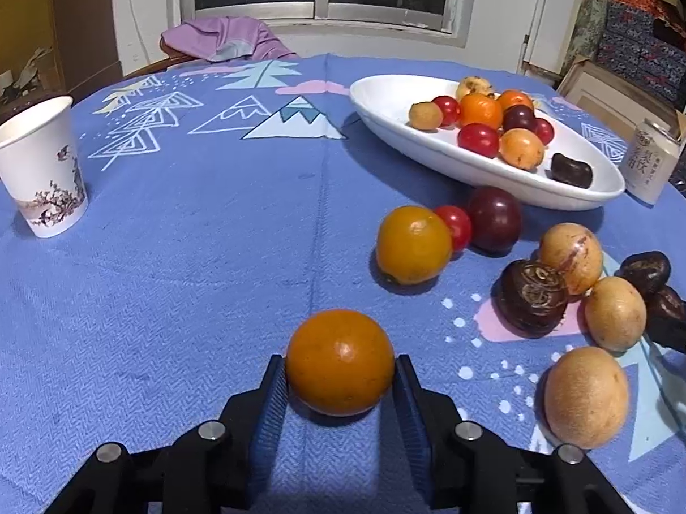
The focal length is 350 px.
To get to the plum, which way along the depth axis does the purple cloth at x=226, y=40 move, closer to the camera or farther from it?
closer
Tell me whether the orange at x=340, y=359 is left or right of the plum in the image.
left
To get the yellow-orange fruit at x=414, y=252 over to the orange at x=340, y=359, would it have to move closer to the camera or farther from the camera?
closer
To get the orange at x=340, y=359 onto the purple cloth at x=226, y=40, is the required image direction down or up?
up
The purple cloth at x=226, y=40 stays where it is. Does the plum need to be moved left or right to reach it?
left
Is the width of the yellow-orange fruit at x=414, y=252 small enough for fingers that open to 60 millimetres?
yes
